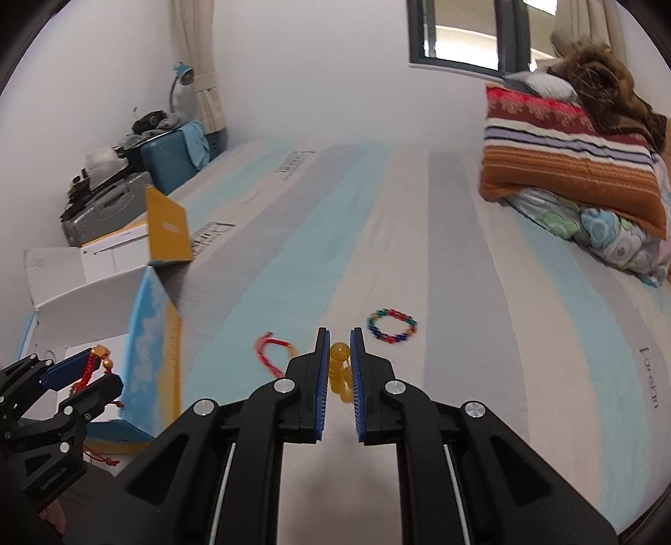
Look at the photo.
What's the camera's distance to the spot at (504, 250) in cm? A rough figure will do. ~51cm
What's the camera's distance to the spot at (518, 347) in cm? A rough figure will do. ~31cm
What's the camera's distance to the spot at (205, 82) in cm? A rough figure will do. ~89cm
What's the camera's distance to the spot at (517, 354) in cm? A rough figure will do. ~30cm
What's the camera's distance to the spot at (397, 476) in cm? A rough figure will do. ~20cm
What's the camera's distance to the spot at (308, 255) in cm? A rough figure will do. ~50cm
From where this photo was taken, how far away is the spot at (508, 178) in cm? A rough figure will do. ~62cm
